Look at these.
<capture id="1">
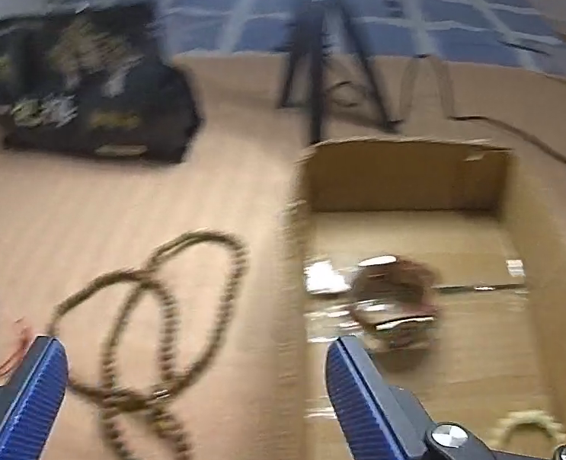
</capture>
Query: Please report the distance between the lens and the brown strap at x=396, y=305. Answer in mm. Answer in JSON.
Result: {"estimate_mm": 298}
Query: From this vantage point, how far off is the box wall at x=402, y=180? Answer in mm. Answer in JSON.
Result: {"estimate_mm": 341}
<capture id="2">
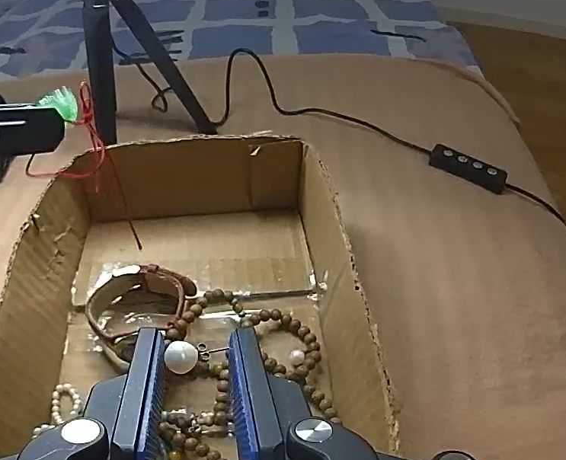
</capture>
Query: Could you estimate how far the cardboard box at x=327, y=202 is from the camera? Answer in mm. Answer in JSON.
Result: {"estimate_mm": 267}
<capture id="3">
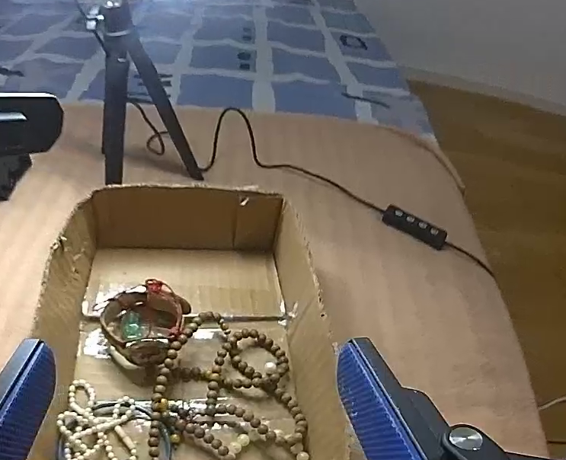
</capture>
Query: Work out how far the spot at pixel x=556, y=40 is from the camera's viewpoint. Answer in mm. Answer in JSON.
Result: {"estimate_mm": 1544}
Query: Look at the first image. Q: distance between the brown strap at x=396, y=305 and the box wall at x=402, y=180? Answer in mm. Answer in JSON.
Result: {"estimate_mm": 96}
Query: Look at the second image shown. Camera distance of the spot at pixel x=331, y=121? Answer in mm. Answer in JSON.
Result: {"estimate_mm": 431}
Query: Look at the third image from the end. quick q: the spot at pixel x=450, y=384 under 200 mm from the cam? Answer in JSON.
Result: {"estimate": false}
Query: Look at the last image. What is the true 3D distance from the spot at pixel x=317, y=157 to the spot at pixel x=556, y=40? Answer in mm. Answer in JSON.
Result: {"estimate_mm": 1614}
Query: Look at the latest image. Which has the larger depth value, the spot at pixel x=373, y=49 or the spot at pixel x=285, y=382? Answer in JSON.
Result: {"estimate": "spot at pixel x=373, y=49"}
